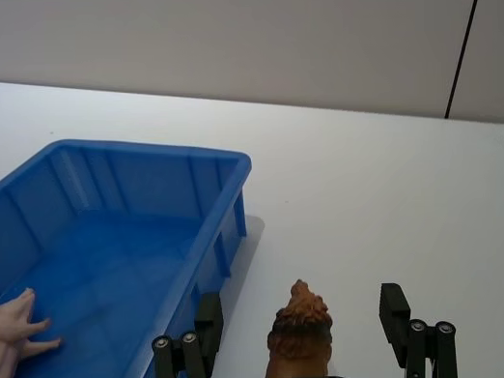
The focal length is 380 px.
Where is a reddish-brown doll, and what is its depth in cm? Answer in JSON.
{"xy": [298, 332], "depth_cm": 18.8}
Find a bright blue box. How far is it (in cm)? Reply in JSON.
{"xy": [148, 152], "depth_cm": 31.3}
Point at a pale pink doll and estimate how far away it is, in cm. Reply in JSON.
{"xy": [7, 357], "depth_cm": 22.1}
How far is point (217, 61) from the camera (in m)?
0.537
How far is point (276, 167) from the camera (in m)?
0.423
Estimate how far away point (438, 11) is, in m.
0.437
